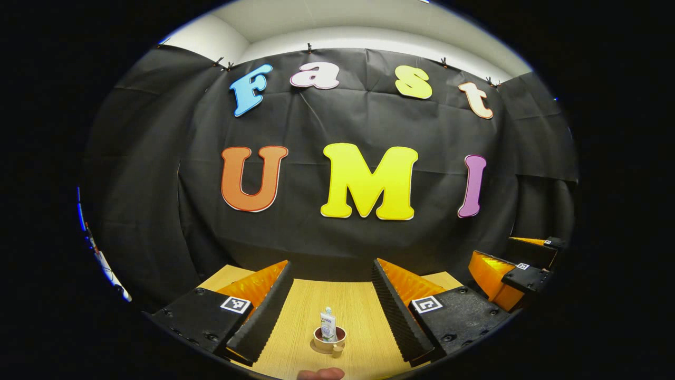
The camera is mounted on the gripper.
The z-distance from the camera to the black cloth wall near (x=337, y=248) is 24.0 inches.
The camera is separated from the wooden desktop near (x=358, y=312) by 17.3 inches.
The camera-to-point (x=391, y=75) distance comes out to 22.2 inches.
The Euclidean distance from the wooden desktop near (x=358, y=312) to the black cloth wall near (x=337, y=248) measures 11.2 inches.
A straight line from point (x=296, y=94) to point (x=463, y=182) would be 31.6 inches long.
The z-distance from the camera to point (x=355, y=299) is 20.3 inches.
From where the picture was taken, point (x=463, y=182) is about 20.7 inches away.
